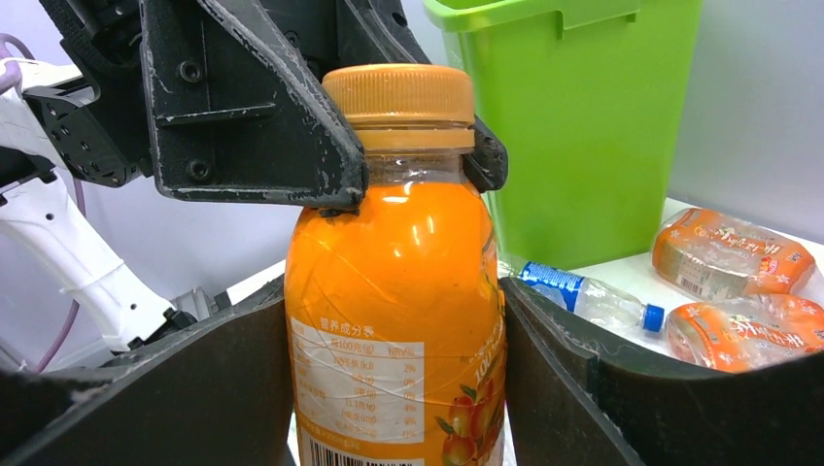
Say whether the blue cap is less than 300 millimetres from the pincer tips. Write 1 for yes and 0 for no. Answer: 0
What lateral offset separates the label at (553, 282) from the gripper's fingertips, in mm? Answer: right: 185
Hey, is the bottle at (393, 293) within 35 millimetres of your fingertips right now? Write 1 for yes and 0 for no. Answer: 0
Given the gripper's current pointing direction, how far ahead of the fingertips is the label at (553, 282), in mm? Number only. Answer: 211
